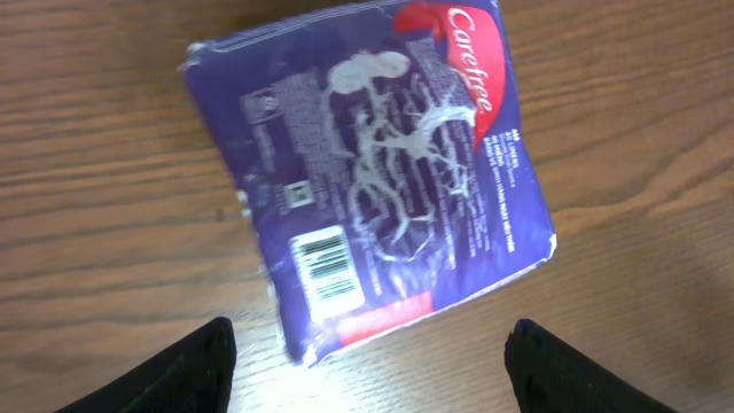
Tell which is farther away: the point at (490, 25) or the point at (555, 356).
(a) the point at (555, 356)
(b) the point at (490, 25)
b
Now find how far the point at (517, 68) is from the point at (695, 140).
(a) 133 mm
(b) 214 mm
a
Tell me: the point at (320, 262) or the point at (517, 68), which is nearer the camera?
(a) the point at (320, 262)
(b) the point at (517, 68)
a
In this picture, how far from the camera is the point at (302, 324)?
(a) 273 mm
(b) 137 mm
b
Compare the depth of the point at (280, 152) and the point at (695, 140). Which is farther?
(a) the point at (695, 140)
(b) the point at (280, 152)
a
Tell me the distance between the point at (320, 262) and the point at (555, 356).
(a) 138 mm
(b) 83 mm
b
